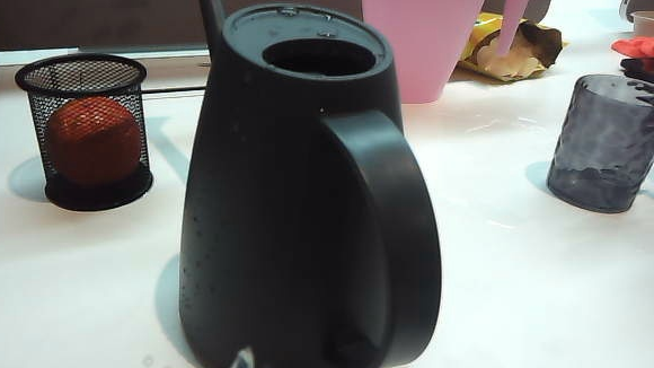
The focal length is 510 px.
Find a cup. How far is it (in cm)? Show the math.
Pixel: (604, 148)
Endpoints: (587, 209), (627, 78)
Size in pixels = sqrt((627 - 587)**2 + (209 - 78)**2) = 137 px
Actual size ~ 11.8 cm
Distance from the camera = focal length * actual size / size in pixels = 510 * 11.8 / 137 = 43.9 cm
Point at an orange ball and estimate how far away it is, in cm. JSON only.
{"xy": [91, 133], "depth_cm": 37.6}
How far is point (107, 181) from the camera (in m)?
0.402
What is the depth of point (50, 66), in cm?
41.1
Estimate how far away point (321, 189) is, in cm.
21.2
